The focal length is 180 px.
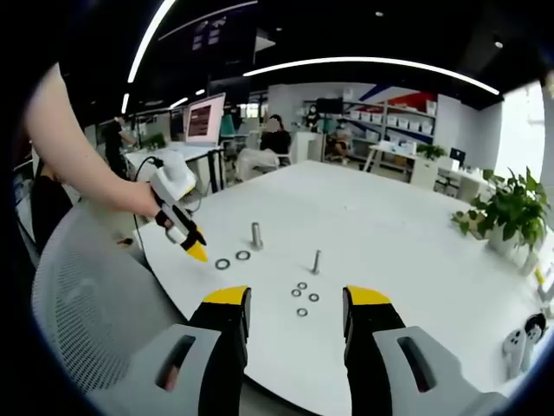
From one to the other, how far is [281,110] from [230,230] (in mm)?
6409

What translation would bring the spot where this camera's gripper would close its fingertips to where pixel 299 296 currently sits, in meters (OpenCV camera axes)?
(0.006, 0.109, 0.182)

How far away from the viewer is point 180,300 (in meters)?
0.27

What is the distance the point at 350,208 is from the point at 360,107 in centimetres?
523.0

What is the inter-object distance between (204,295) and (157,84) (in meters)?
5.69

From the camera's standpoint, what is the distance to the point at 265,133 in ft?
7.68

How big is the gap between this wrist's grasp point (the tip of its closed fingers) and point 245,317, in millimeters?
58

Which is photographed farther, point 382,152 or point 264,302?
point 382,152

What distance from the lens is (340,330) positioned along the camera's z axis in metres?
0.24

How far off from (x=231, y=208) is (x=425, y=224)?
2.328 ft

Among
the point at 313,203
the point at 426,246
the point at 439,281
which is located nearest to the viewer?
the point at 439,281

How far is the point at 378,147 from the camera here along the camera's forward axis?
2688 mm

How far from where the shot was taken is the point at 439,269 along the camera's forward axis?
340mm

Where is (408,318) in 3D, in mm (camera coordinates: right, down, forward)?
(219, 206, 240)

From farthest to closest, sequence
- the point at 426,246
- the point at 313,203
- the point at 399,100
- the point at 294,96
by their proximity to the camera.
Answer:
1. the point at 294,96
2. the point at 399,100
3. the point at 313,203
4. the point at 426,246

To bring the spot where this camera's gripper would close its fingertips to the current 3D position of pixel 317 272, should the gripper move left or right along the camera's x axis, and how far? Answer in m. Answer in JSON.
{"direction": "right", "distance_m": 0.046}

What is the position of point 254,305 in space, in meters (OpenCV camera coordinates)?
(-0.063, 0.173, 0.286)

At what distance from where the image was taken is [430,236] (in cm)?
47.4

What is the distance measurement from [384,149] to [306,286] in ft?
9.59

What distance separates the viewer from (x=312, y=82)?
16.192 ft

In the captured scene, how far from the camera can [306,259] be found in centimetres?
40.2

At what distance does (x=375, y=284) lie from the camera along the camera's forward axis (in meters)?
0.33

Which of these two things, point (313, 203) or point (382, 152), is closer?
point (313, 203)

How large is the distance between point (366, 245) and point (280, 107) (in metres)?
6.57

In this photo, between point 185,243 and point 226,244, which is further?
point 226,244

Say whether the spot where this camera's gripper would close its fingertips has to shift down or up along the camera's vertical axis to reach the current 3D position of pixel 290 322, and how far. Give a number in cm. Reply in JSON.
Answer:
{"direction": "down", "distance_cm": 13.4}

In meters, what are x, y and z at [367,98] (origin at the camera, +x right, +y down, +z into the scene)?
(2.294, -3.228, 4.370)
